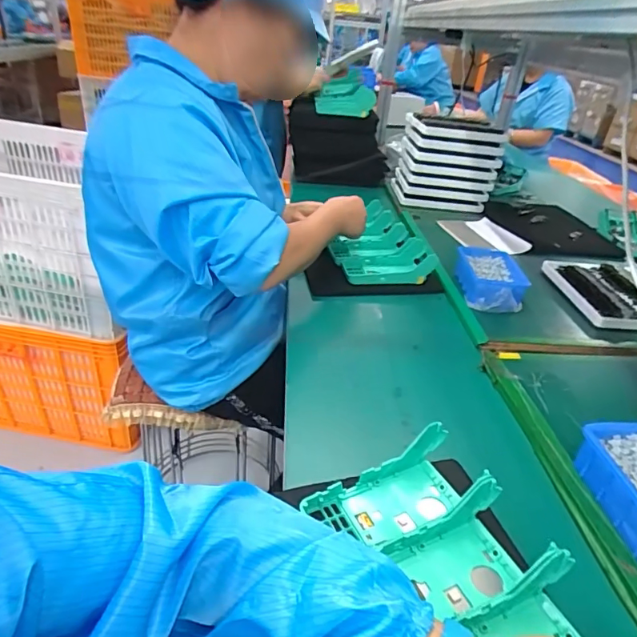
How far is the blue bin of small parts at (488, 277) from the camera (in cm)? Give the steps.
Endpoints: (456, 278), (528, 278)
Actual size ~ 13.1 cm
Apparent size = 528 - 456 = 72 px
Focal length ~ 470 px
Depth = focal length * actual size / apparent size = 470 * 13.1 / 72 = 85.5 cm
